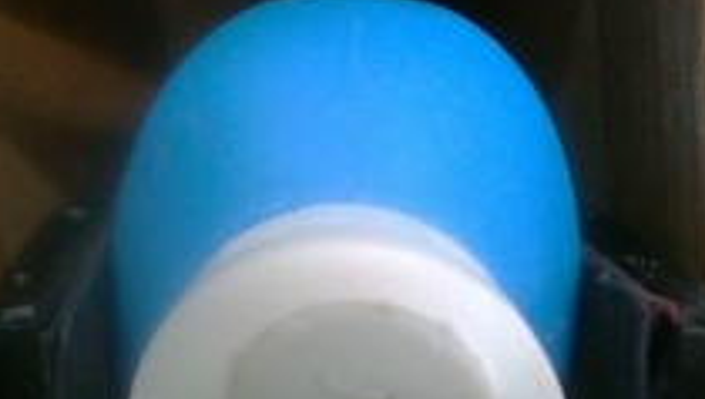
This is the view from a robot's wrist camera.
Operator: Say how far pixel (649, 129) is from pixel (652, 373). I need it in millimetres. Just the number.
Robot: 32
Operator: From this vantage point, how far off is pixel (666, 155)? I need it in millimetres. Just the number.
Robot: 91
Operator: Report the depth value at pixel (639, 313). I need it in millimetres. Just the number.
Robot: 76
